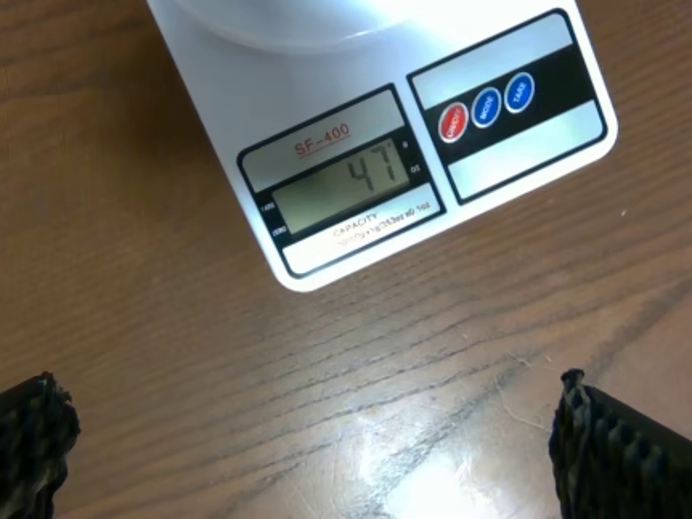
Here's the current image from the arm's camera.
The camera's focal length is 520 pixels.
My fingers need to get to the scale at x=360, y=71. Left or right, up or down, forward or back, by how much each?
Right: 1.7 centimetres / up: 3.9 centimetres / forward: 13.6 centimetres
